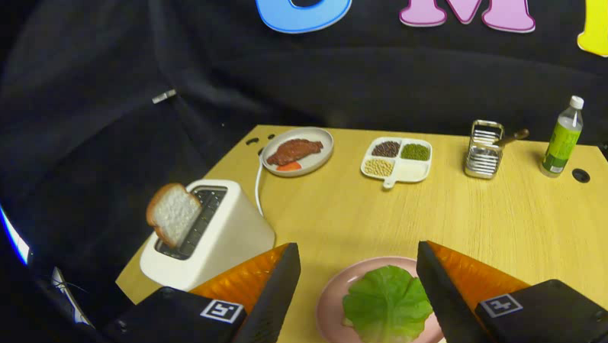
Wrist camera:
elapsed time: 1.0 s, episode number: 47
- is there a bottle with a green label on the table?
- yes, there's one at the right side of the table.
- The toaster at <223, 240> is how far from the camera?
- Looks like 12.5 inches.
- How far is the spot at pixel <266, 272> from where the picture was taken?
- Maybe 4.8 inches.
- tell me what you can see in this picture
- a gripper with orange pads is over a wooden table with a white toaster and bread, a leafy green on a pink plate, a plate of what looks like meat, a divided white dish, a metal holder and a bottle, with a black curtain behind.
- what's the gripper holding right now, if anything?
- it doesn't look like it's holding anything, its fingers are open.
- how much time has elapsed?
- 1.0 s
